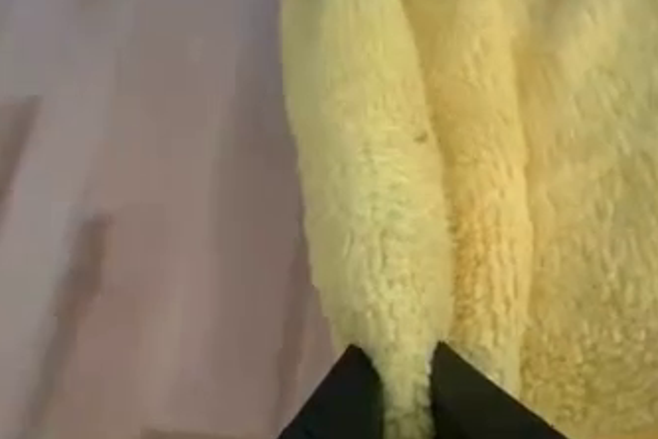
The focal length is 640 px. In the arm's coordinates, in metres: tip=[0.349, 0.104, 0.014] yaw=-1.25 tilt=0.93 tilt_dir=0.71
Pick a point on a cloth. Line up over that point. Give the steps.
Cloth: pixel (402, 301)
Spot straight below the gripper: (445, 403)
Error right in the image ≈ 0.004 m
Error up in the image ≈ 0.009 m
Image right, in the arm's axes = (cos(yaw), sin(yaw)) = (cos(-1.25), sin(-1.25)) = (0.315, -0.949)
Image up, in the arm's axes = (-sin(yaw), cos(yaw)) = (0.949, 0.315)
Move = error right × image right + error up × image up = 0.004 × (0.315, -0.949) + 0.009 × (0.949, 0.315) = (0.010, -0.001) m
New position = tip + move = (0.349, 0.104) + (0.010, -0.001) = (0.359, 0.103) m
Distance to move = √(0.010² + (-0.001)²) = 0.010 m
Lined up before moving (within 0.02 m)? 0.010 < 0.02, so yes
